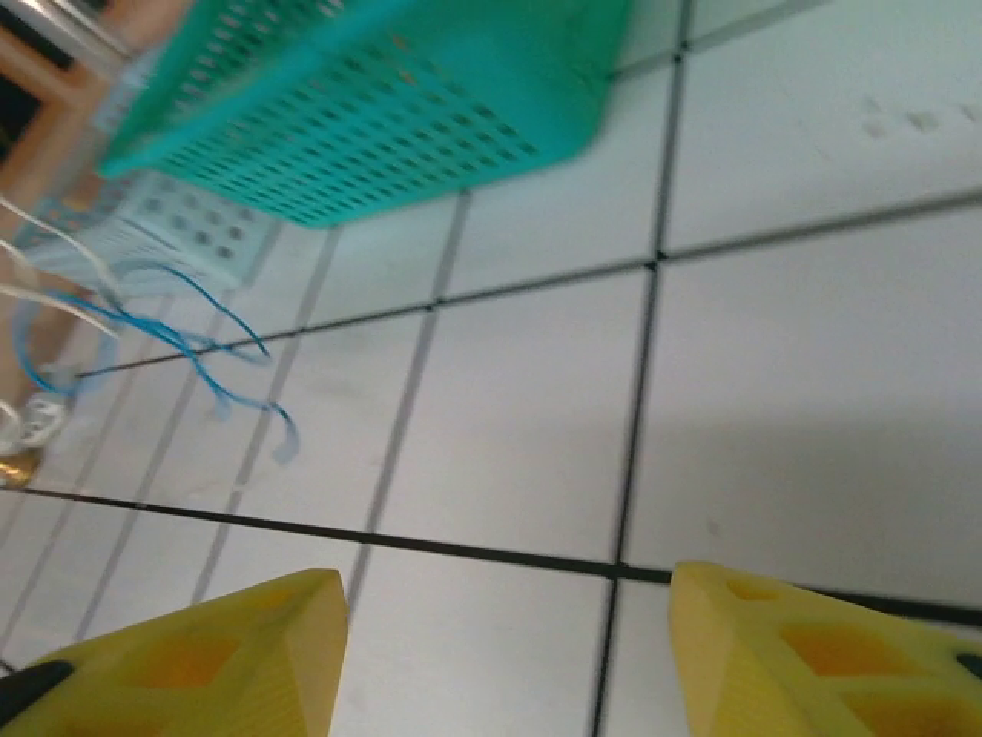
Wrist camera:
The teal basket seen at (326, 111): does the gripper go up or down in its camera picture to point straight at it? Reply in plain English.

In the camera picture, the vertical way to aim at the teal basket is up.

What's the left-right separation from the fingertips to the teal basket in mm? Reply in plain English.

The lateral offset of the teal basket from the gripper fingertips is 64 millimetres to the left.

How far does the teal basket lie from the point of view of this shot in mm? Reply in plain English.

The depth of the teal basket is 224 millimetres.

